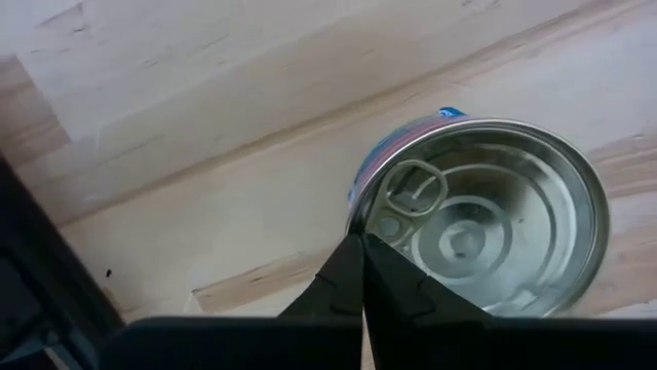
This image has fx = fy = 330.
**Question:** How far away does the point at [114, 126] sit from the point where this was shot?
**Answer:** approx. 14.5 centimeters

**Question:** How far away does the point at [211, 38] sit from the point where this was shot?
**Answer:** approx. 13.2 centimeters

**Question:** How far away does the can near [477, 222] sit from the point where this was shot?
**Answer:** approx. 12.1 centimeters

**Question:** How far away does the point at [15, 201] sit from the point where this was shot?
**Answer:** approx. 15.0 centimeters

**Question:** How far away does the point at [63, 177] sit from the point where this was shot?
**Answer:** approx. 15.4 centimeters

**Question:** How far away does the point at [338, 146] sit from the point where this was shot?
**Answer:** approx. 14.4 centimeters

